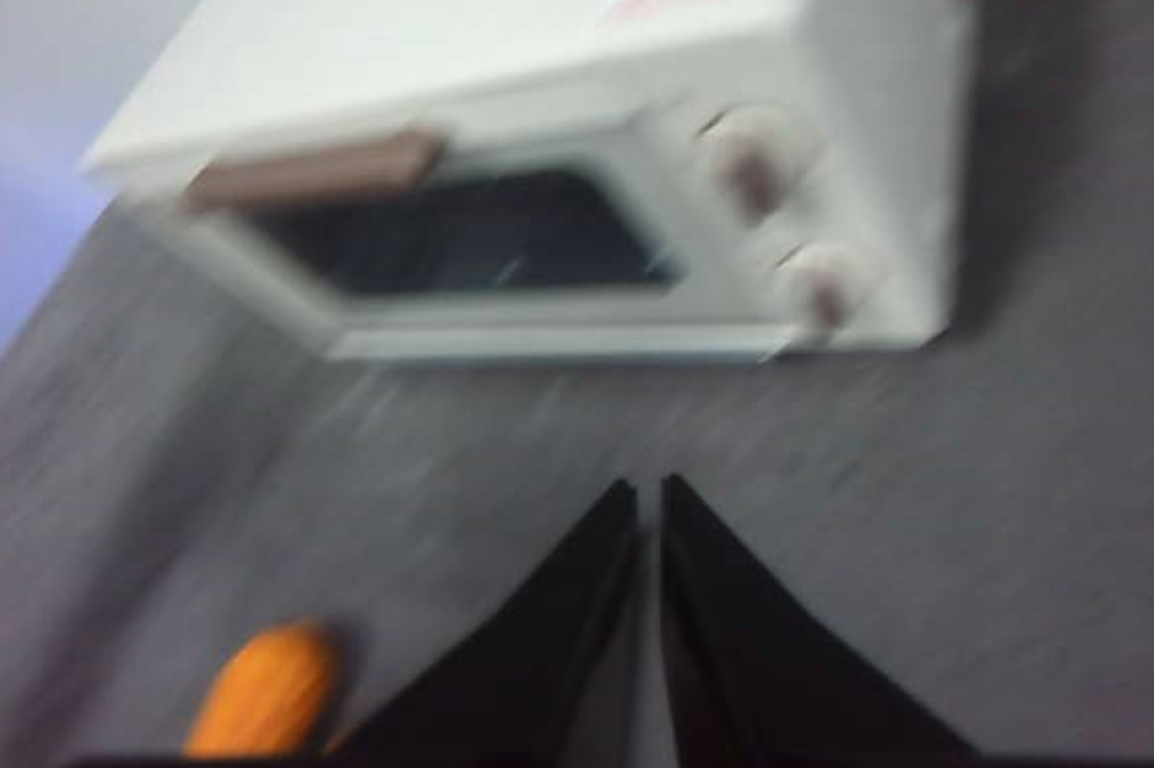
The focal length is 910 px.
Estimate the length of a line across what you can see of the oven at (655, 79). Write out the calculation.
Physical size ~ 39.8 cm
Edges: (138, 83), (965, 78)
Size in pixels = sqrt((965 - 138)**2 + (83 - 78)**2) = 827 px
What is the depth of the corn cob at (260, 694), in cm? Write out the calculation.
Physical size ~ 5.2 cm
Edges: (217, 673), (317, 723)
Size in pixels = sqrt((317 - 217)**2 + (723 - 673)**2) = 112 px
Distance = focal length * physical size / size in pixels = 910 * 5.2 / 112 = 42.2 cm
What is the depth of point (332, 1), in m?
0.410
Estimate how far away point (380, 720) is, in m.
0.070
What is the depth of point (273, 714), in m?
0.414
